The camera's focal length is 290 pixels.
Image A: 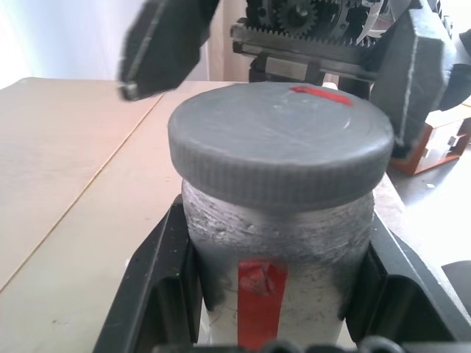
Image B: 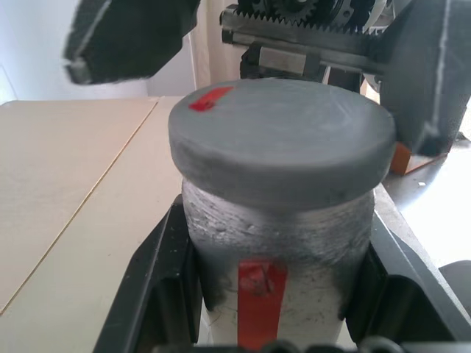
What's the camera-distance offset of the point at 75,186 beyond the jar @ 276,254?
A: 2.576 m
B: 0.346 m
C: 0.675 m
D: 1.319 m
B
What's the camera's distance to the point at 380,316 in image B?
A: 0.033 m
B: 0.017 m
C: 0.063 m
C
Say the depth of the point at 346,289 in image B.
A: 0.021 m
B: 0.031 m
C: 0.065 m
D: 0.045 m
C
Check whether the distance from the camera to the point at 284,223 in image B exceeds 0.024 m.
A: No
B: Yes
B
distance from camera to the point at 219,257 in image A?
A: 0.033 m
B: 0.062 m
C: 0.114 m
B
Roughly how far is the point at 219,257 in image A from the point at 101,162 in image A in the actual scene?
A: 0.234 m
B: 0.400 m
B
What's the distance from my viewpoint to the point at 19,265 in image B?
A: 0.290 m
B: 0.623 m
A
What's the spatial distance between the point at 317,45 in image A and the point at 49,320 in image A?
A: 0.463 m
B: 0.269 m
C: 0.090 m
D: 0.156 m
B
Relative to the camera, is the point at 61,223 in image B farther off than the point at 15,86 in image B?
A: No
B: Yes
A
